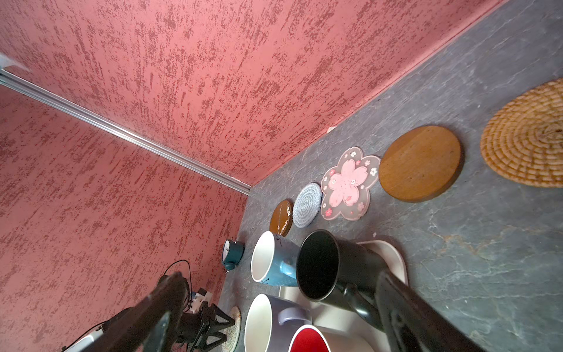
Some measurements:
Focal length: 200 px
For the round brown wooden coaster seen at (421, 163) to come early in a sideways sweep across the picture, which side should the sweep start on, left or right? right
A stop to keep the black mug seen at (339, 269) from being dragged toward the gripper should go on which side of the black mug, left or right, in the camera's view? left
